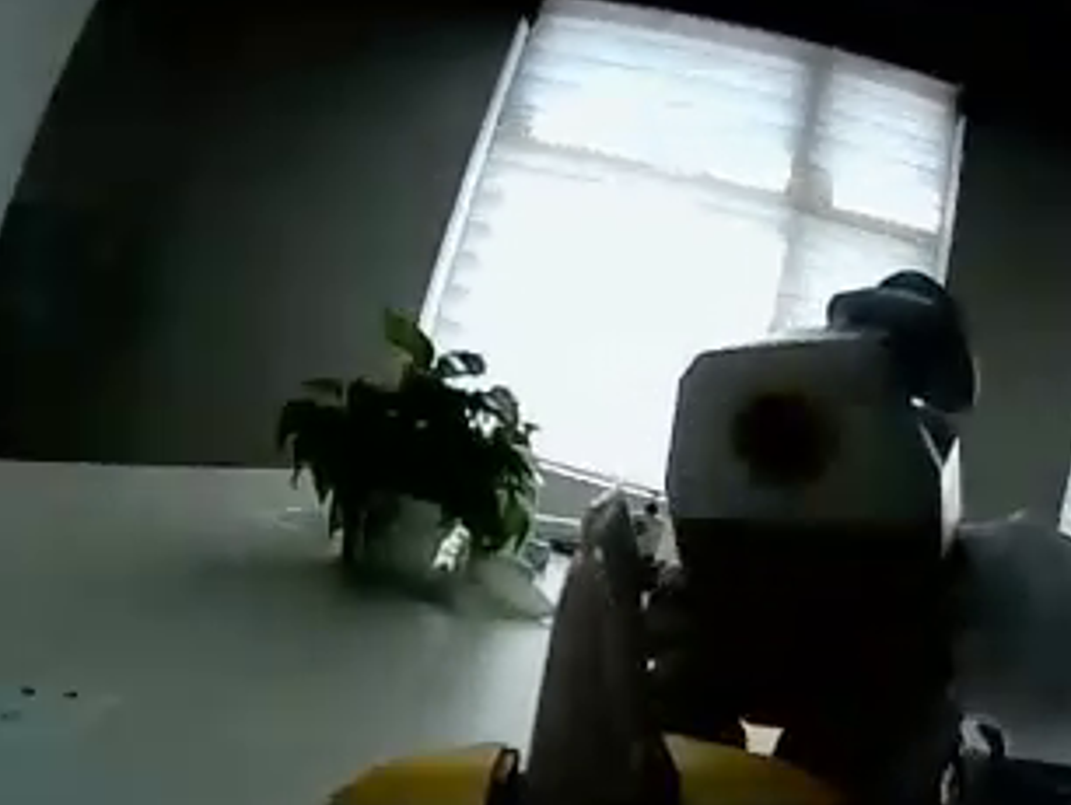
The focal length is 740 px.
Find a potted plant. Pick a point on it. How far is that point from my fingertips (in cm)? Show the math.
Where the fingertips would meet: at (578, 688), depth ≈ 12.4 cm
Potted plant: at (421, 460), depth ≈ 96.2 cm
Ahead = object depth - fingertip depth = 96.2 - 12.4 = 83.8 cm
Right of the fingertips ≈ -22.5 cm
Down from the fingertips ≈ 2.3 cm
Total distance = sqrt(ahead^2 + right^2 + down^2) = sqrt(83.8^2 + (-22.5)^2 + 2.3^2) = 86.8 cm
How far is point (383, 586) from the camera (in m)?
0.941
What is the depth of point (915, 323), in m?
0.183
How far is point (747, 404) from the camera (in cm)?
18.1
